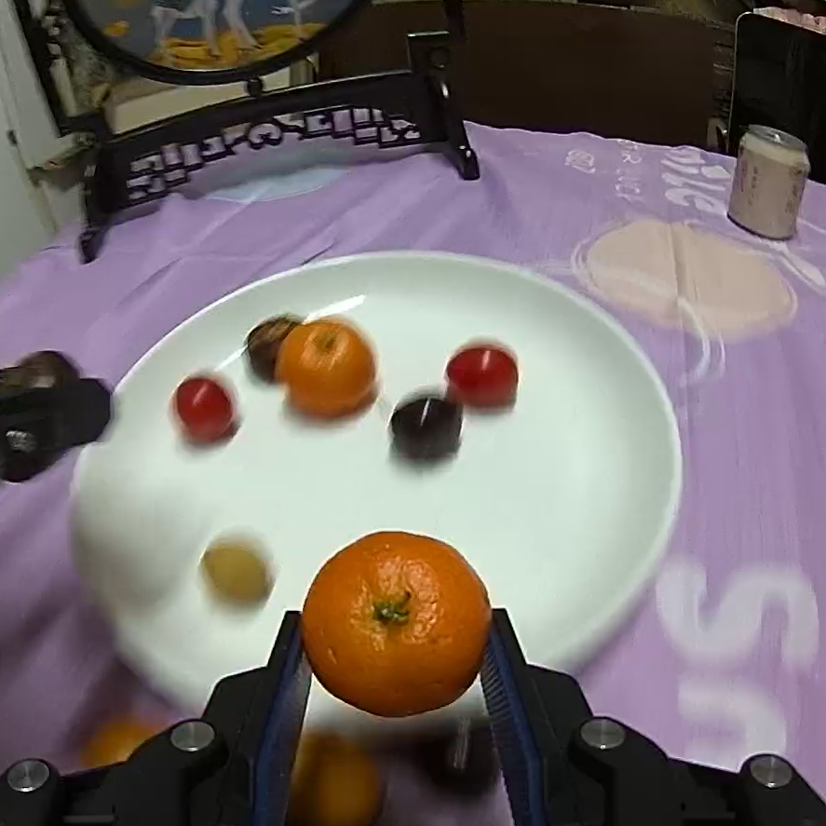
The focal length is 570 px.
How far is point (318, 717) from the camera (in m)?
0.15
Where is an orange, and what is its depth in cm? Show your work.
Position in the image: (395, 607)
Edges: (305, 601), (484, 646)
Apparent size = √((484 − 305)² + (646 − 601)²) = 185 px
Actual size ≈ 3.6 cm
Distance from the camera = focal length × actual size / apparent size = 570 × 3.6 / 185 = 11.1 cm
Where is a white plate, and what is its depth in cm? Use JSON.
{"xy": [560, 490], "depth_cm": 22.9}
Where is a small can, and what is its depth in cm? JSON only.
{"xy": [772, 170], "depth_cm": 33.7}
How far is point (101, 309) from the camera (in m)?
0.39
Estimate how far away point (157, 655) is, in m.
0.17
